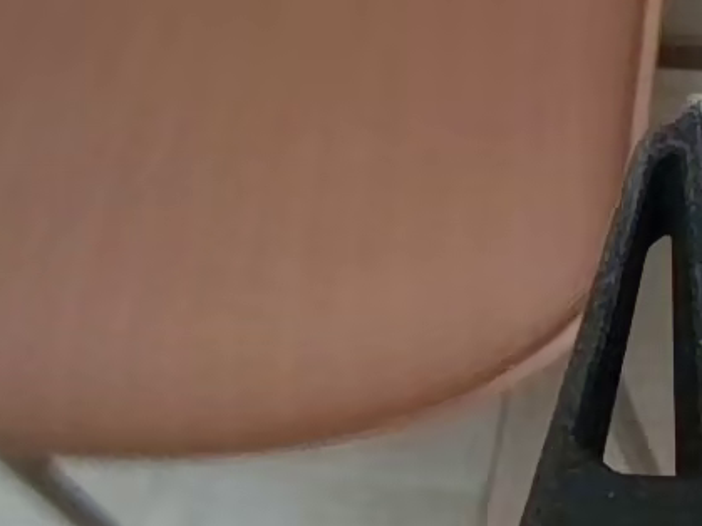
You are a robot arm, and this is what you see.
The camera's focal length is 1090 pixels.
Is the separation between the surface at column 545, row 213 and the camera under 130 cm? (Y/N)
Y
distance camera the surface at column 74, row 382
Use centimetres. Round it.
Around 58 cm.
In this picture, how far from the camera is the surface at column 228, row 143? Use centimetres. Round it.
Estimated at 61 cm.
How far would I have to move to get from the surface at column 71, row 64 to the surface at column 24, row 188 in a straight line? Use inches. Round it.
Best guess: 3 in.
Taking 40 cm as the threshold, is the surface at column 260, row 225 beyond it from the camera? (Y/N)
Y
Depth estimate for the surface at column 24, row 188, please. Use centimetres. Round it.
The surface at column 24, row 188 sits about 63 cm away.
